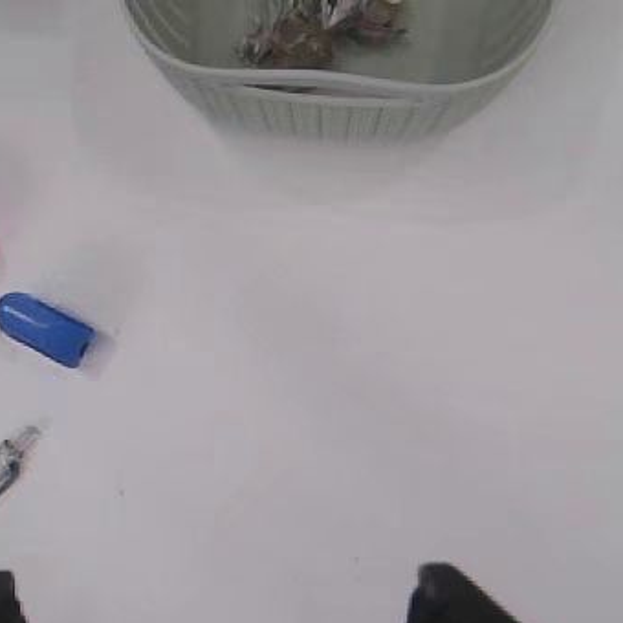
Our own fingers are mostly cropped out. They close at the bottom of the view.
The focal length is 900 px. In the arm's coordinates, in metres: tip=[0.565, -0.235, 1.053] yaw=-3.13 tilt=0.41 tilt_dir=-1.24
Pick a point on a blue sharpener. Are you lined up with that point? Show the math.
Blue sharpener: at (37, 325)
Spot straight below the gripper: (282, 441)
Gap right in the picture ≈ -0.098 m
Gap up in the picture ≈ 0.050 m
Picture right, in the arm's axes = (cos(yaw), sin(yaw)) = (cos(-3.13), sin(-3.13)) = (-1.000, -0.012)
Picture up, in the arm's axes = (-sin(yaw), cos(yaw)) = (0.012, -1.000)
Move = gap right · picture right + gap up · picture up = -0.098 · (-1.000, -0.012) + 0.050 · (0.012, -1.000) = (0.099, -0.049) m
New position = tip + move = (0.565, -0.235) + (0.099, -0.049) = (0.664, -0.284) m
Length of the move = √(0.099² + (-0.049)²) = 0.110 m
Lined up (within 0.02 m)? 0.110 ≥ 0.02, so no
